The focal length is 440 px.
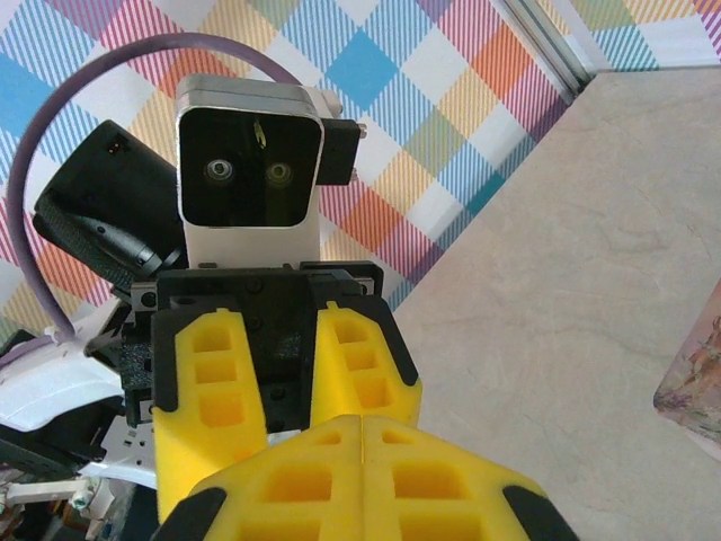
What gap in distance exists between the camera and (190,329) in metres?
0.129

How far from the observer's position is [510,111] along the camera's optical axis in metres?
0.786

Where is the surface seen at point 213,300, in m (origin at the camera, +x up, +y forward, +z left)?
(-0.009, 0.147, 0.047)

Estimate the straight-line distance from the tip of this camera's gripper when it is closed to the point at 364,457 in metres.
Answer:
0.021

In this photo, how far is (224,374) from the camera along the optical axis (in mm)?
121

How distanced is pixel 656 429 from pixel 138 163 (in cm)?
44.9

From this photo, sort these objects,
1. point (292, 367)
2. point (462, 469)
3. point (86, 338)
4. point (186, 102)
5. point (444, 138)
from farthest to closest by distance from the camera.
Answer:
point (444, 138) → point (86, 338) → point (292, 367) → point (186, 102) → point (462, 469)

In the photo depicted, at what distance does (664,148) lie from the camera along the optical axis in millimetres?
542

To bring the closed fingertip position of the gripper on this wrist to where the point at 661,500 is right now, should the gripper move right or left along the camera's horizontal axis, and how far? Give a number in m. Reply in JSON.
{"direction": "right", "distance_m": 0.246}

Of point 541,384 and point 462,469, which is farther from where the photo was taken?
point 541,384

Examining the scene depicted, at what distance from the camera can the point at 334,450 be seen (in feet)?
0.245

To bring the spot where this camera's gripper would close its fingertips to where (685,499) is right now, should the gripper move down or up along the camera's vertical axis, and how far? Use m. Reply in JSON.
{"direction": "down", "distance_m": 0.143}

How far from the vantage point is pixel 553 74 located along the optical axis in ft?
2.558

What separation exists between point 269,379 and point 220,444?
0.067m

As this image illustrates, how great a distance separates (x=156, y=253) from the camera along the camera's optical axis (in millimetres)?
213

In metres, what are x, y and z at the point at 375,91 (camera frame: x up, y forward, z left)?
(0.291, 0.712, -0.033)

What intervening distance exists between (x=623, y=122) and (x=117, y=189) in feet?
2.181

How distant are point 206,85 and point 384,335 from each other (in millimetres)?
96

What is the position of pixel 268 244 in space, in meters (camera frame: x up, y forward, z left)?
(0.011, 0.172, 0.034)

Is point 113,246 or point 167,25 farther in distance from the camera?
point 167,25

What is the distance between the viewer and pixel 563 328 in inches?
20.07

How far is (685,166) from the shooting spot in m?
0.505

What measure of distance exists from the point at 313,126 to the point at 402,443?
0.097 m

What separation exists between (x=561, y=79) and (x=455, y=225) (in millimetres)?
315

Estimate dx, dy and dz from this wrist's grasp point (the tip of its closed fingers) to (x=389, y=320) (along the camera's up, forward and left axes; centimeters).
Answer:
(1.9, 5.8, -1.0)

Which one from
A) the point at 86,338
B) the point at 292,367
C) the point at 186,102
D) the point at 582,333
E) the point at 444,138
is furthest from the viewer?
the point at 444,138
